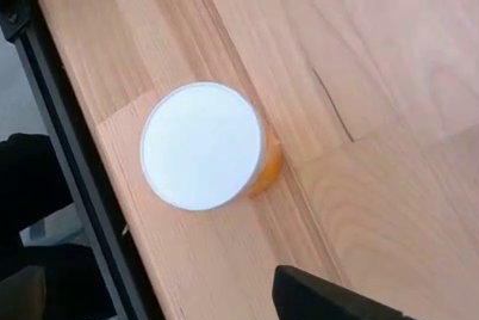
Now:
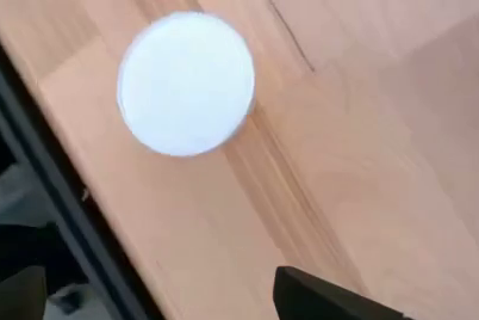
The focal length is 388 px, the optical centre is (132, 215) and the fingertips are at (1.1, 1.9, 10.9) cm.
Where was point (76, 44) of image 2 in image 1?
[133, 95]
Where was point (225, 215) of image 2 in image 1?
[249, 270]
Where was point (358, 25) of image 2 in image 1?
[404, 102]
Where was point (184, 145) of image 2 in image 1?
[194, 200]
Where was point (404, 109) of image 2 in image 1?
[447, 189]
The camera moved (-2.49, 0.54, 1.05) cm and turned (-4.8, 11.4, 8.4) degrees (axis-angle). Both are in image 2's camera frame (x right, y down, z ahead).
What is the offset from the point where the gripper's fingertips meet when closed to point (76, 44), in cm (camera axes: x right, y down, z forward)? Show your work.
Match in image 1: (133, 95)
Lens distortion: small
Corrected for the turn = (133, 95) rotated by (4.8, -11.4, -8.4) degrees = (33, 62)
Parallax in x = 33 - 76 = -43 px
Pixels from centre = 33 - 132 = -99 px
Depth = (focal length * move right - pixels from centre * move ahead) / parallax = (388 * (-2.49) - (-99) * 1.05) / (-43) = (-966.12 - (-103.95)) / (-43) = -862.17 / (-43) = 20.1 cm
Right of the camera = (x - centre x) * depth / focal length = (76 - 132) * 20.1 / 388 = -2.9 cm
Down from the camera = (y - centre y) * depth / focal length = (44 - 215) * 20.1 / 388 = -8.9 cm
From the fingertips = (right, down, depth) - fingertips = (-2.9, -8.9, 20.1) - (1.1, 1.9, 10.9) = (-4.0, -10.8, 9.2) cm
Between the fingers? no
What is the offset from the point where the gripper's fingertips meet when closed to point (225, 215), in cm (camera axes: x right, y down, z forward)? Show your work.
Match in image 1: (249, 270)
Lens distortion: small
Corrected for the turn = (249, 270) rotated by (4.8, -11.4, -8.4) degrees = (172, 224)
Parallax in x = 172 - 225 = -53 px
Pixels from centre = 172 - 132 = 40 px
Depth = (focal length * move right - pixels from centre * move ahead) / parallax = (388 * (-2.49) - 40 * 1.05) / (-53) = (-966.12 - 42) / (-53) = -1008.12 / (-53) = 19.0 cm
Right of the camera = (x - centre x) * depth / focal length = (225 - 132) * 19.0 / 388 = 4.6 cm
Down from the camera = (y - centre y) * depth / focal length = (215 - 215) * 19.0 / 388 = 0.0 cm
From the fingertips = (right, down, depth) - fingertips = (4.6, 0.0, 19.0) - (1.1, 1.9, 10.9) = (3.5, -1.9, 8.1) cm
Between the fingers? no
